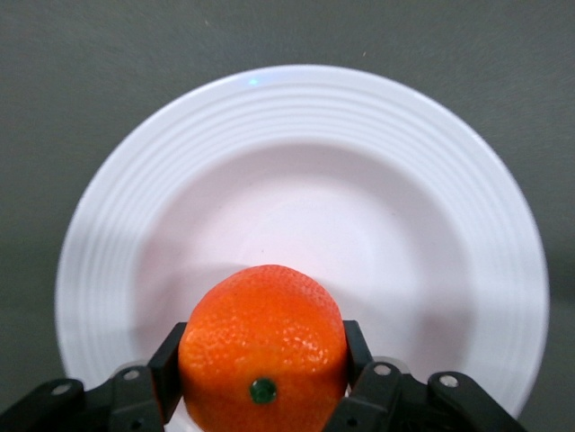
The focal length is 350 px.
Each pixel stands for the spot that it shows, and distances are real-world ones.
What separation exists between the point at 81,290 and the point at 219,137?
93 mm

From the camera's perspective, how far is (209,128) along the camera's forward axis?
14.9 centimetres

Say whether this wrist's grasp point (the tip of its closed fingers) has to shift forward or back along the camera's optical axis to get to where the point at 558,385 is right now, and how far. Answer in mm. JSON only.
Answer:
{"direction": "forward", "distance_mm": 28}

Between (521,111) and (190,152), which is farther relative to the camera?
(521,111)

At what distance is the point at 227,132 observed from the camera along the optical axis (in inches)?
5.92

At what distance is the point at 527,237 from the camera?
157 millimetres

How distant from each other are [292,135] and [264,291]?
2.70 inches

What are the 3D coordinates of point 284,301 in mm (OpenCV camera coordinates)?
(-2, 30, 126)

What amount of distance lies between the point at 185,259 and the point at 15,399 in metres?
0.13

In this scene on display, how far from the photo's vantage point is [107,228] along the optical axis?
0.507 ft

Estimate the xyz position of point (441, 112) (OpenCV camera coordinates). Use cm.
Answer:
(6.5, -4.6, 14.9)

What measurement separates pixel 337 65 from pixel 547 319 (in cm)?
17.6

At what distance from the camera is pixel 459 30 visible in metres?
0.17

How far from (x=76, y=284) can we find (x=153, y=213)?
0.05m

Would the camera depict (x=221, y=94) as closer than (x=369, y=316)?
Yes

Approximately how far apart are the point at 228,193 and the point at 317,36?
8.8 centimetres

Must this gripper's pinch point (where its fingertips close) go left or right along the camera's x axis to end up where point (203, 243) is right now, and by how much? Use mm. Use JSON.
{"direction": "left", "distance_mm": 32}

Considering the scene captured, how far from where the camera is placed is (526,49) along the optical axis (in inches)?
6.71

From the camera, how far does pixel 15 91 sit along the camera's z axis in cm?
17.2

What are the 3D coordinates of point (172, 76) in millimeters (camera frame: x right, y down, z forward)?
(-58, -71, 172)

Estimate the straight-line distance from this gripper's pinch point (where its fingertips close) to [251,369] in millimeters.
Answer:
51

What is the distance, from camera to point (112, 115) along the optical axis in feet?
0.57

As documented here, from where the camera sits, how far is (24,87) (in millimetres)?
171

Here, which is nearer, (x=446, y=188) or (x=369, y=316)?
(x=446, y=188)

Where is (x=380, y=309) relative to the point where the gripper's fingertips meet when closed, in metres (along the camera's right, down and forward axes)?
(0.057, -0.016, 0.015)
